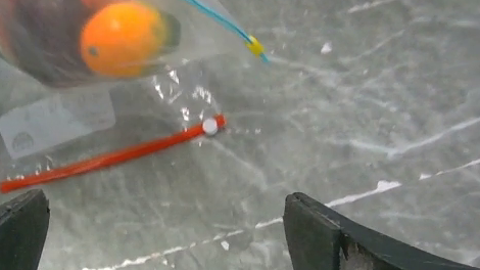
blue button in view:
no
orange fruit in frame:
yes
